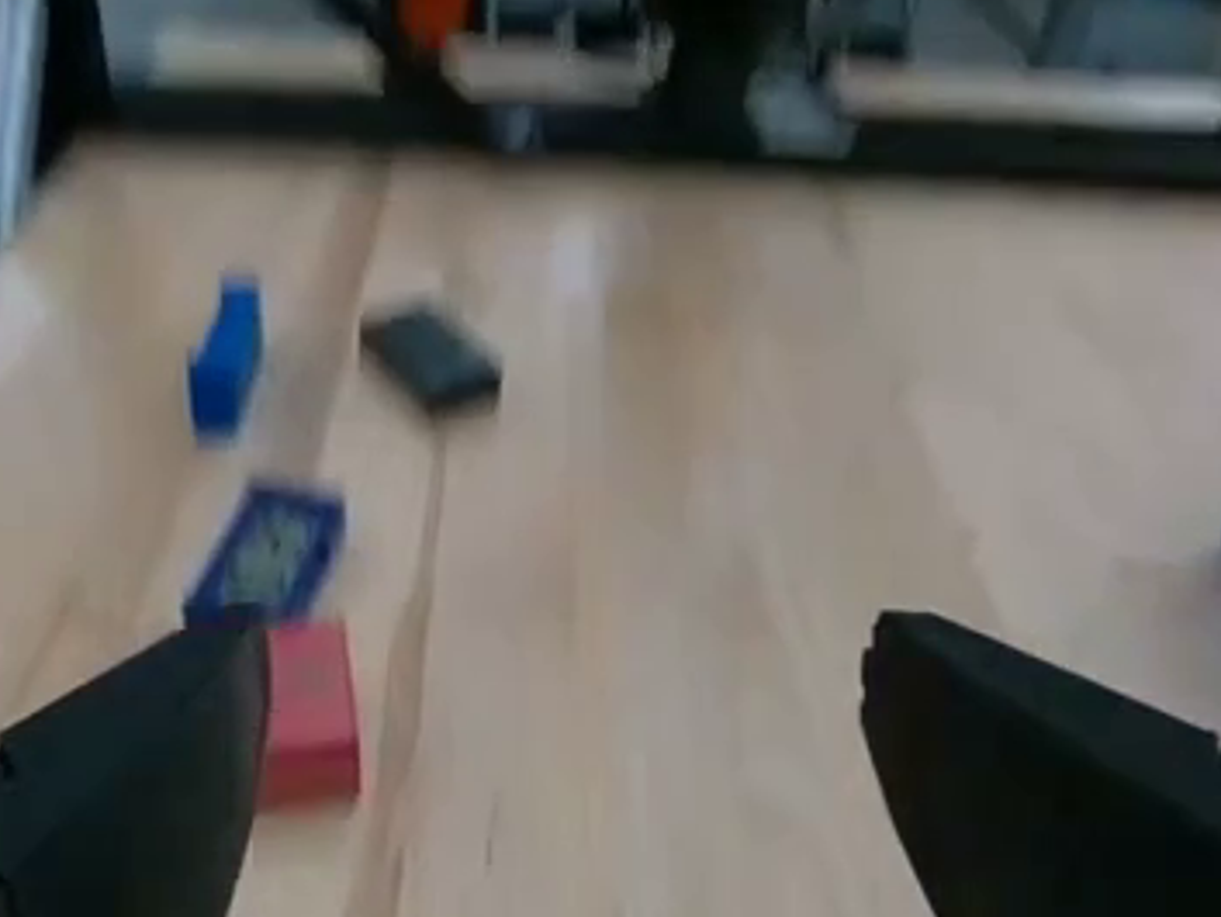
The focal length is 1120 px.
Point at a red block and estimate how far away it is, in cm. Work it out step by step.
Pixel: (313, 763)
Edges: (309, 624), (309, 801)
Apparent span = 801 − 624 = 177 px
True span ≈ 4.9 cm
Depth = focal length × true span / apparent span = 1120 × 4.9 / 177 = 31.0 cm
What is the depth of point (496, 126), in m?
0.632
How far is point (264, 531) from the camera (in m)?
0.379
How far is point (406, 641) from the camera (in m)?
0.357
